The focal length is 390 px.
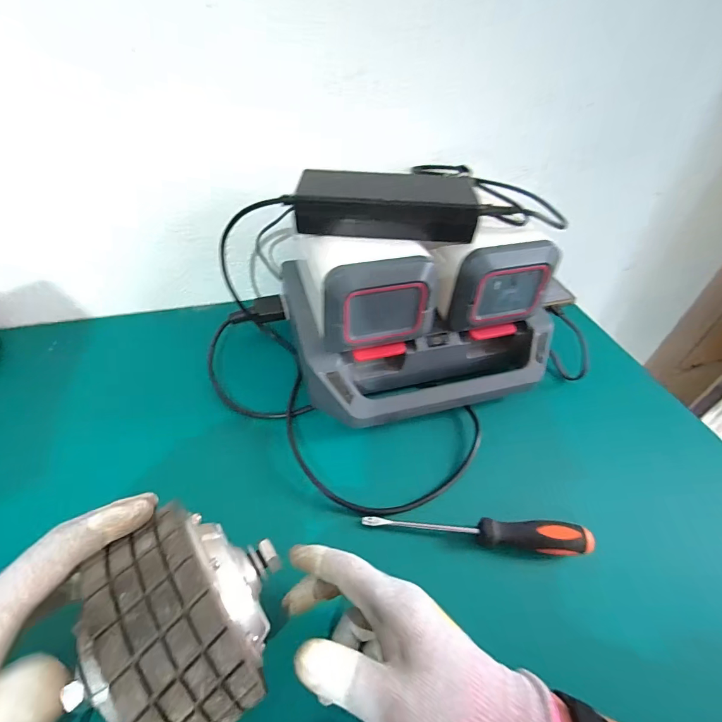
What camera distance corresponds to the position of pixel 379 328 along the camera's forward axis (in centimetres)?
37.5

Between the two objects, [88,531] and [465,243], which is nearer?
[88,531]

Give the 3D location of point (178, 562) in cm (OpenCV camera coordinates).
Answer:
(-9.4, 10.4, 19.9)

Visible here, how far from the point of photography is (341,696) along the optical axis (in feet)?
0.663

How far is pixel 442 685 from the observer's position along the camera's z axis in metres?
0.203

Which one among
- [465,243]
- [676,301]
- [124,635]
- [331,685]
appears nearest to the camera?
[124,635]

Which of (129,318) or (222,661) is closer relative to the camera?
(222,661)

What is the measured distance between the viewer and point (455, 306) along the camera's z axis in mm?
398

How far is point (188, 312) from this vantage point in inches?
21.55

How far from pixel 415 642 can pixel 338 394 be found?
0.211 m

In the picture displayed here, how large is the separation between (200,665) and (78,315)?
0.493m

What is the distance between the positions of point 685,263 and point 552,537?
2.757 ft

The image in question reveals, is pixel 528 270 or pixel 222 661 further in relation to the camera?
pixel 528 270

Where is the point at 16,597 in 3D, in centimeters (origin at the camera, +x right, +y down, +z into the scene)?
(-16.4, 11.2, 18.3)

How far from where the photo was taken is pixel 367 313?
0.363 m

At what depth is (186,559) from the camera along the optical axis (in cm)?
20.1

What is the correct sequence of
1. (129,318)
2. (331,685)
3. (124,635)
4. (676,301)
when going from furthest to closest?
1. (676,301)
2. (129,318)
3. (331,685)
4. (124,635)

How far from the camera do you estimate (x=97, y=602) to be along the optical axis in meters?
0.185

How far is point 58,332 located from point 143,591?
44.3 cm

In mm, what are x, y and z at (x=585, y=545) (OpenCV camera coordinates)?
(186, 153, 319)

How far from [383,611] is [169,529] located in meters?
0.133

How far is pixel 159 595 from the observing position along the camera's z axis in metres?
0.190

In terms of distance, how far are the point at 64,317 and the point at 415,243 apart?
18.47 inches
